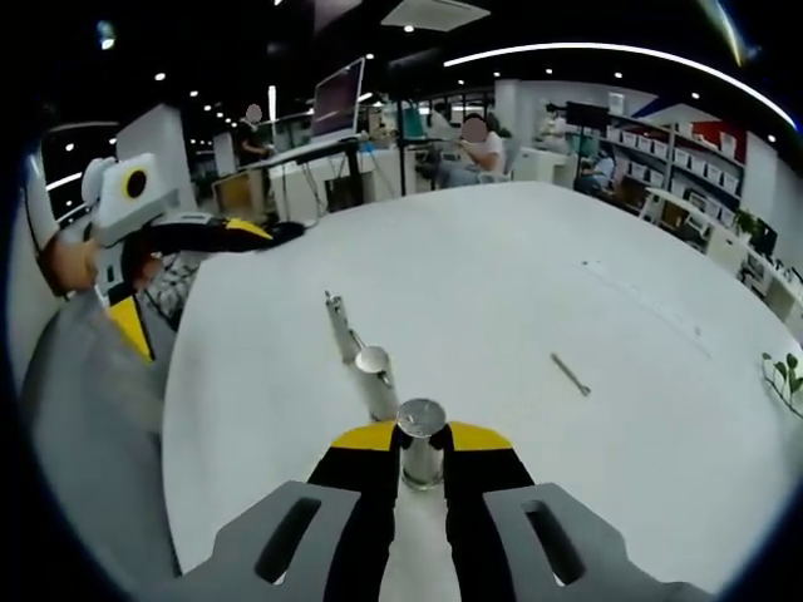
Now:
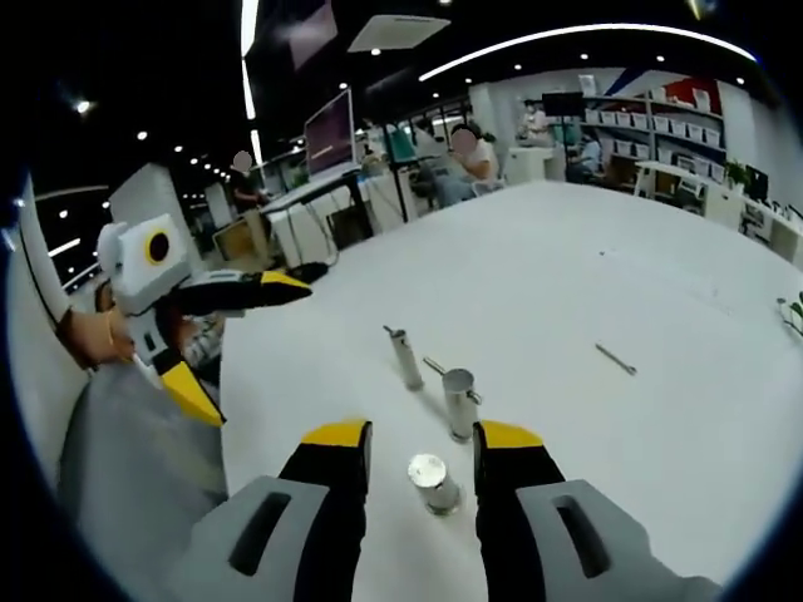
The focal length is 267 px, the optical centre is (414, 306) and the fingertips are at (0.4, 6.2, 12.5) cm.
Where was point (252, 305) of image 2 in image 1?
[216, 249]
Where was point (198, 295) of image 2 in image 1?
[167, 234]
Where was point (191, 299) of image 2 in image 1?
[160, 237]
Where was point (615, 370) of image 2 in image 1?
[568, 386]
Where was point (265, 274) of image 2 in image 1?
[233, 220]
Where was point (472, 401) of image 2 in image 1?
[383, 384]
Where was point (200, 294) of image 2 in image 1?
[168, 233]
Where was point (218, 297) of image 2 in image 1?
[186, 238]
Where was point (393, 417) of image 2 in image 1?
[323, 387]
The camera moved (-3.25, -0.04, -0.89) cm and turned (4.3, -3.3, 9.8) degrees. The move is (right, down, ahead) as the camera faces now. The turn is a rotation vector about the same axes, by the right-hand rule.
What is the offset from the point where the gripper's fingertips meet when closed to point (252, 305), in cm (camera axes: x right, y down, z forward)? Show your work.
In image 1: (216, 249)
Lens distortion: too large to triangulate
Depth ≈ 20.7 cm
Right of the camera ≈ -14.4 cm
Down from the camera ≈ -0.1 cm
From the fingertips = (right, down, depth) - fingertips = (-14.4, -0.1, 20.7) - (0.4, 6.2, 12.5) = (-14.8, -6.3, 8.2) cm
Would the fingertips close on that exact spot? no
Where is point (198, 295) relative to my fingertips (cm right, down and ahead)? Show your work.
In image 1: (167, 234)
Lens distortion: too large to triangulate
Depth ≈ 18.3 cm
Right of the camera ≈ -19.5 cm
Down from the camera ≈ -1.0 cm
From the fingertips = (right, down, depth) - fingertips = (-19.5, -1.0, 18.3) - (0.4, 6.2, 12.5) = (-19.9, -7.2, 5.8) cm
Would the fingertips close on that exact spot? no
